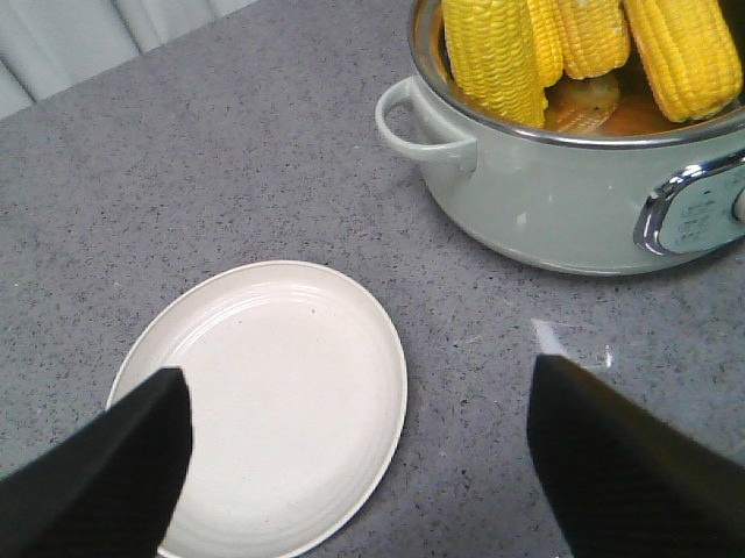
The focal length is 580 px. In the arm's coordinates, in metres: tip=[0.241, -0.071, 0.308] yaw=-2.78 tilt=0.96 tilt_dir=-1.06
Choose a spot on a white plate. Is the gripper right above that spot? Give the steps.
White plate: at (288, 353)
Spot straight below the gripper: (439, 542)
Gap right in the picture ~ -0.093 m
Gap up in the picture ~ 0.116 m
Picture right, in the arm's axes = (cos(yaw), sin(yaw)) = (cos(-2.78), sin(-2.78)) = (-0.935, -0.354)
Picture up, in the arm's axes = (-sin(yaw), cos(yaw)) = (0.354, -0.935)
Move = gap right * picture right + gap up * picture up = -0.093 * (-0.935, -0.354) + 0.116 * (0.354, -0.935) = (0.128, -0.076) m
New position = tip + move = (0.241, -0.071) + (0.128, -0.076) = (0.369, -0.147) m
Length of the move = sqrt(0.128**2 + (-0.076)**2) = 0.149 m
Lined up (within 0.02 m)? 0.149 >= 0.02, so no
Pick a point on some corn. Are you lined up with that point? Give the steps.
Corn: at (681, 35)
Spot straight below the gripper: (439, 542)
Gap right in the picture ~ 0.169 m
Gap up in the picture ~ 0.255 m
Picture right, in the arm's axes = (cos(yaw), sin(yaw)) = (cos(-2.78), sin(-2.78)) = (-0.935, -0.354)
Picture up, in the arm's axes = (-sin(yaw), cos(yaw)) = (0.354, -0.935)
Move = gap right * picture right + gap up * picture up = 0.169 * (-0.935, -0.354) + 0.255 * (0.354, -0.935) = (-0.068, -0.298) m
New position = tip + move = (0.241, -0.071) + (-0.068, -0.298) = (0.173, -0.369) m
Length of the move = sqrt((-0.068)**2 + (-0.298)**2) = 0.306 m
Lined up (within 0.02 m)? 0.306 >= 0.02, so no
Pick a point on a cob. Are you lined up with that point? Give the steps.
Cob: at (596, 43)
Spot straight below the gripper: (439, 542)
Gap right in the picture ~ 0.129 m
Gap up in the picture ~ 0.279 m
Picture right, in the arm's axes = (cos(yaw), sin(yaw)) = (cos(-2.78), sin(-2.78)) = (-0.935, -0.354)
Picture up, in the arm's axes = (-sin(yaw), cos(yaw)) = (0.354, -0.935)
Move = gap right * picture right + gap up * picture up = 0.129 * (-0.935, -0.354) + 0.279 * (0.354, -0.935) = (-0.022, -0.307) m
New position = tip + move = (0.241, -0.071) + (-0.022, -0.307) = (0.219, -0.378) m
Length of the move = sqrt((-0.022)**2 + (-0.307)**2) = 0.308 m
Lined up (within 0.02 m)? 0.308 >= 0.02, so no
